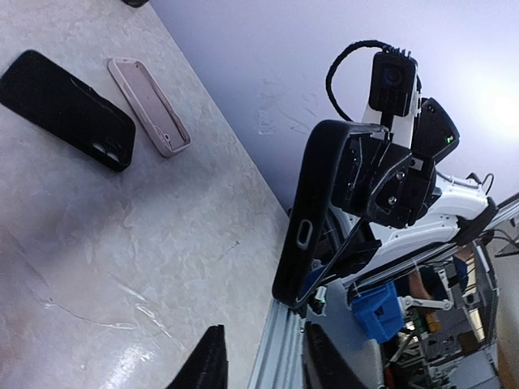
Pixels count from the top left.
Question: How far sideways must you move the gripper to be aligned with the black phone case at pixel x=38, y=89? Tell me briefly.
Answer: 195 millimetres to the left, approximately.

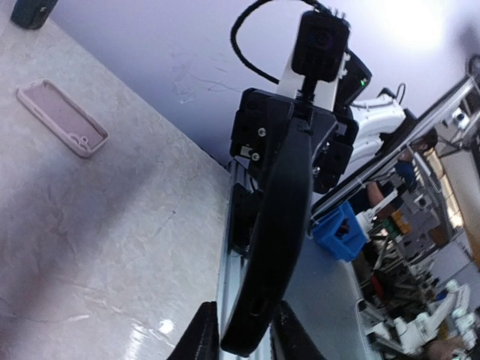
Question: How far sideways must you move the gripper to be aligned with the pink case at pixel x=76, y=127? Tell me briefly.
Answer: 234 millimetres to the left, approximately.

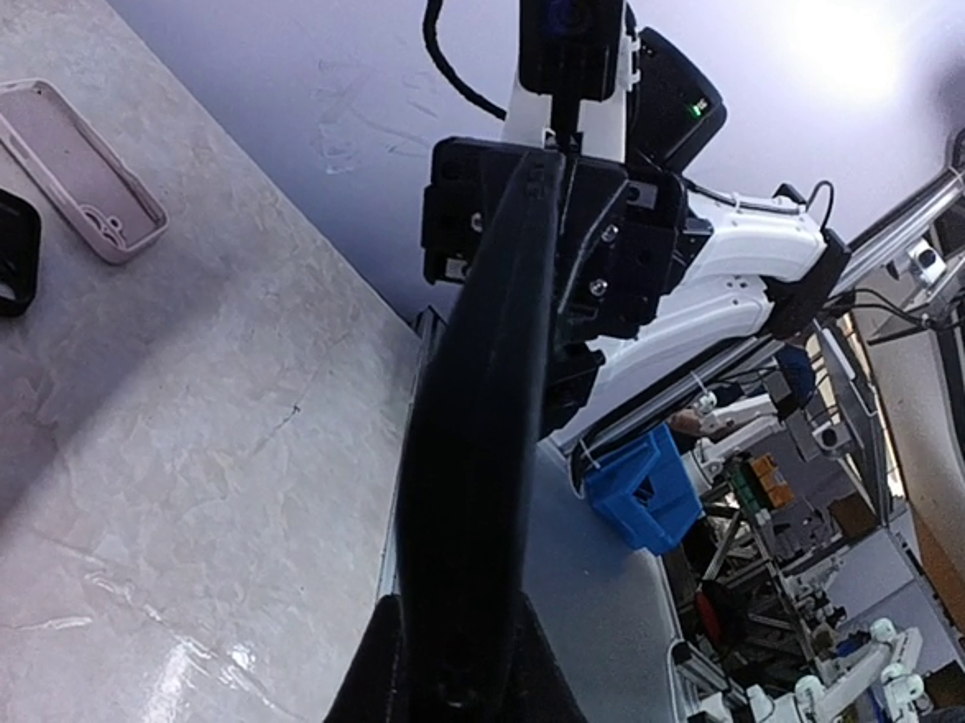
Question: How far sideways must you move the gripper to be aligned with the pink case at pixel x=68, y=160? Tell me briefly.
Answer: 237 millimetres to the left, approximately.

